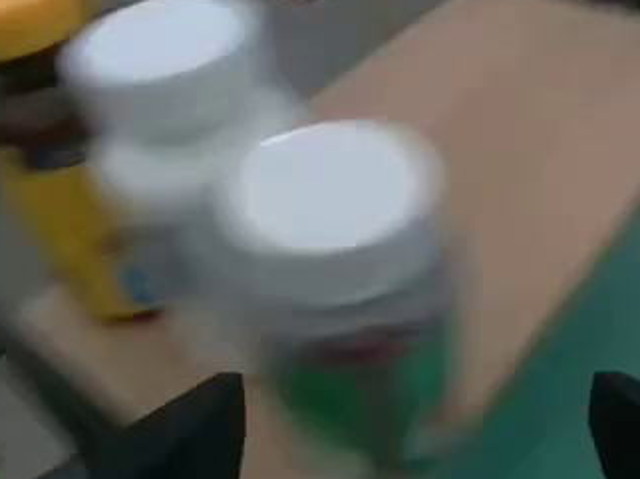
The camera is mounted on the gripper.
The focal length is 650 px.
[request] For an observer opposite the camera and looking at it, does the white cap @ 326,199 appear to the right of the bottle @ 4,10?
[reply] no
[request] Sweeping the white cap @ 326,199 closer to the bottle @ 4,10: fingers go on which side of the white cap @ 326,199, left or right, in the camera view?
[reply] right
